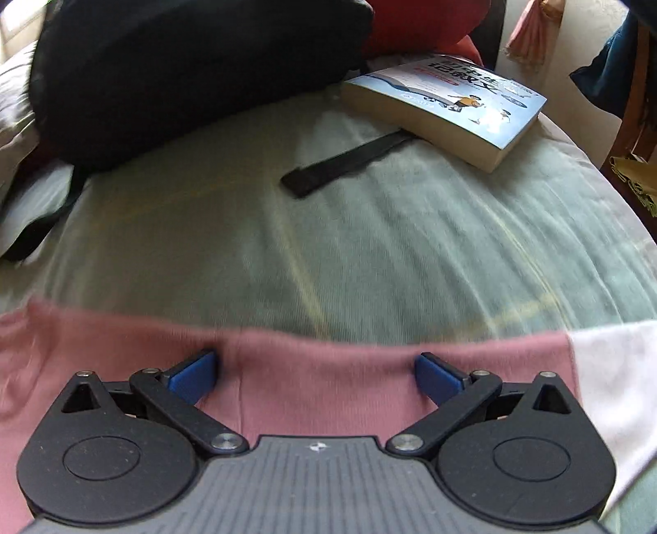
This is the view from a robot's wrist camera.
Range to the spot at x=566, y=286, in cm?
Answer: approx. 16.0 centimeters
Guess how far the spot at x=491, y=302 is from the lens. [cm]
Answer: approx. 15.6 centimeters
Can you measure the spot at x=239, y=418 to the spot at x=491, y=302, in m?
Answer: approx. 0.145 meters
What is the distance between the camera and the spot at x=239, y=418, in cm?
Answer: approx. 11.4 centimeters
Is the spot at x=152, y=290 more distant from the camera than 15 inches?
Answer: nope
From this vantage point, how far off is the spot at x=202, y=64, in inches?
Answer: approx. 7.1 inches
